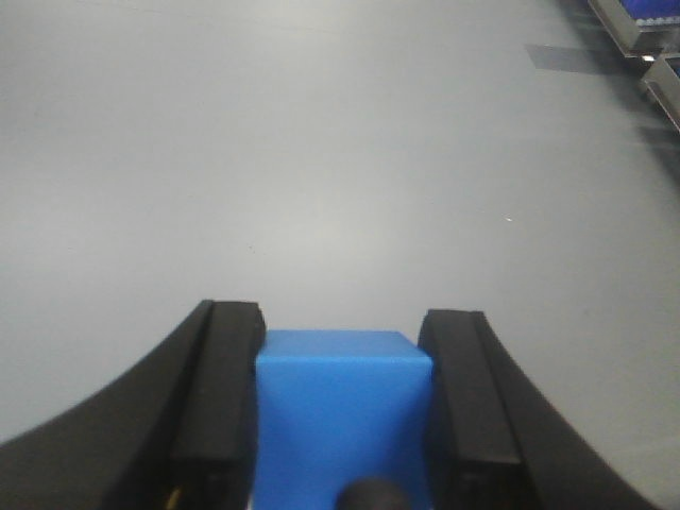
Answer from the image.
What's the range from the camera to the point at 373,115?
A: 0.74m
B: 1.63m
B
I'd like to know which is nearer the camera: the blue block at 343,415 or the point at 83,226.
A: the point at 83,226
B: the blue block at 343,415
B
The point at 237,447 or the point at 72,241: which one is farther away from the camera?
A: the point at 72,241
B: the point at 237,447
A
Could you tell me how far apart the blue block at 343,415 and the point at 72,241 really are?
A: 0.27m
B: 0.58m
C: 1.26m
C
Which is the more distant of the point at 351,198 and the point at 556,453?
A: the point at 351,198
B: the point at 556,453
A
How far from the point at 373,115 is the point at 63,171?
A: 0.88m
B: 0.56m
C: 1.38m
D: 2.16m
A
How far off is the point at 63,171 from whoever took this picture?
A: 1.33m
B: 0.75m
A
